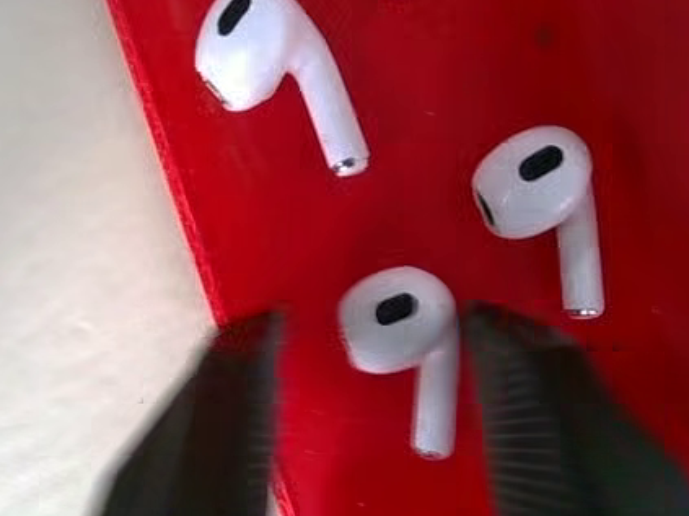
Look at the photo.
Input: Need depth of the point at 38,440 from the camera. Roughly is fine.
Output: 132mm
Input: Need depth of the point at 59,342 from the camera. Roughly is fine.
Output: 132mm
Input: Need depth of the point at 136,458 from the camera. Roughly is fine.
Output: 70mm
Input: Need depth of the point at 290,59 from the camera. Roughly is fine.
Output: 111mm
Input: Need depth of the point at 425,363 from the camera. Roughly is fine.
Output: 112mm
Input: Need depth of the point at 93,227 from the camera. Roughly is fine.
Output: 131mm
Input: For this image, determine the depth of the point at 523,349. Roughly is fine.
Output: 78mm
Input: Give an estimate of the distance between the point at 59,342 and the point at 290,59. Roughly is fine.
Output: 74mm
